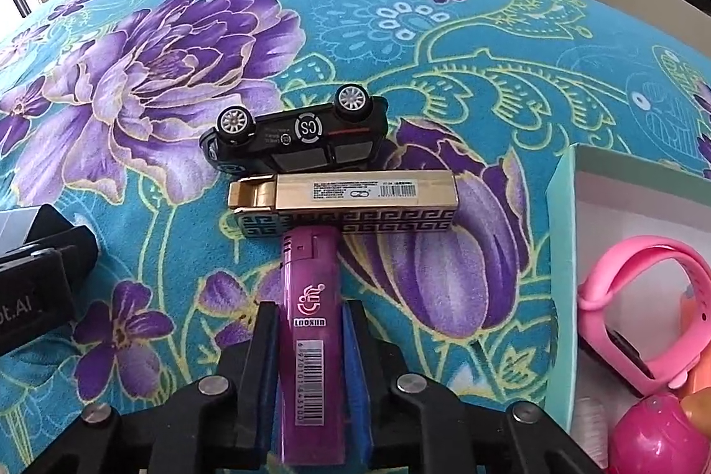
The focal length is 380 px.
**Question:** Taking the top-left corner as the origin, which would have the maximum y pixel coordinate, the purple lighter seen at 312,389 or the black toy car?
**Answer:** the purple lighter

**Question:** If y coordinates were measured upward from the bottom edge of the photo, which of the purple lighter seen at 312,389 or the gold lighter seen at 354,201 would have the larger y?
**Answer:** the gold lighter

